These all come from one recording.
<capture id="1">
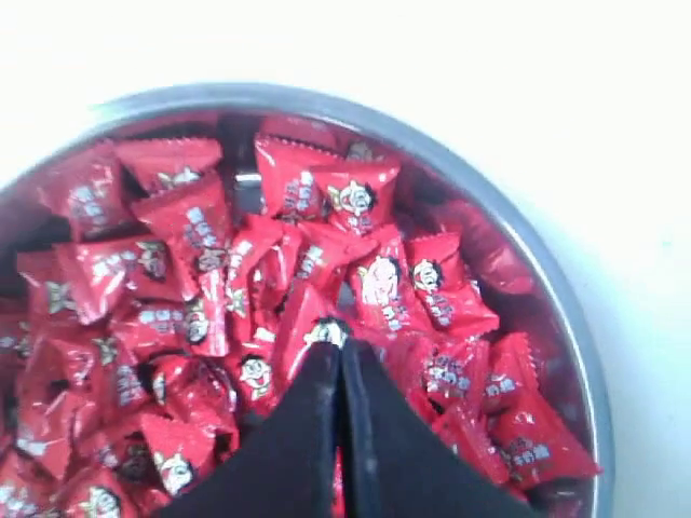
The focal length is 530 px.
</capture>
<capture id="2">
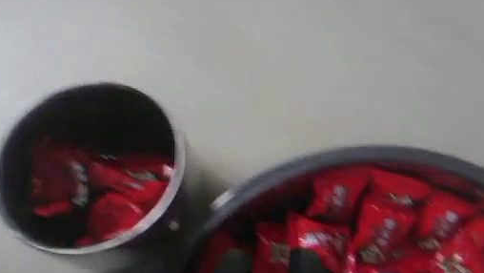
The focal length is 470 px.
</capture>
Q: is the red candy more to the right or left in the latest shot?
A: Right
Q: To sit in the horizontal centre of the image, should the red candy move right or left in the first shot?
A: Right
